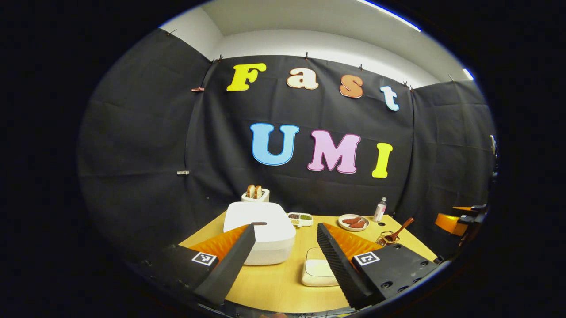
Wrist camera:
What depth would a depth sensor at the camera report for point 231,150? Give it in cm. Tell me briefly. 95.2 cm from the camera.
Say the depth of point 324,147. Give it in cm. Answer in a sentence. I'd estimate 91.0 cm.
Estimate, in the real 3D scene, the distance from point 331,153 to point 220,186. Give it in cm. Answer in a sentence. I get 84.6 cm.
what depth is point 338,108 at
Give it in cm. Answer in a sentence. It's roughly 88.1 cm from the lens.
